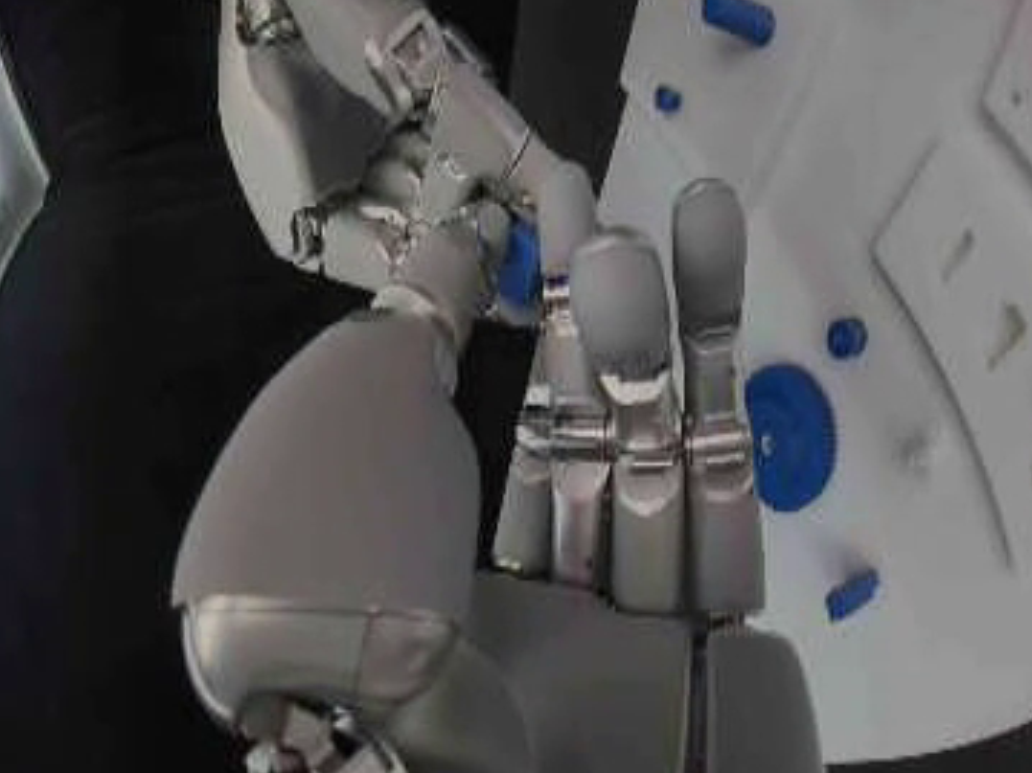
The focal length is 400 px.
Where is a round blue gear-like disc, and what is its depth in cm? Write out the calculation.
Location: (791, 415)
Edges: (783, 363), (803, 508)
Span in the image = √((803 − 783)² + (508 − 363)²) = 146 px
True span ≈ 5.8 cm
Distance from the camera = focal length × true span / span in the image = 400 × 5.8 / 146 = 15.9 cm
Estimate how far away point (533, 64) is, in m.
0.47
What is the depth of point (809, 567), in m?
0.15
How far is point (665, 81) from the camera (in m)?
0.22
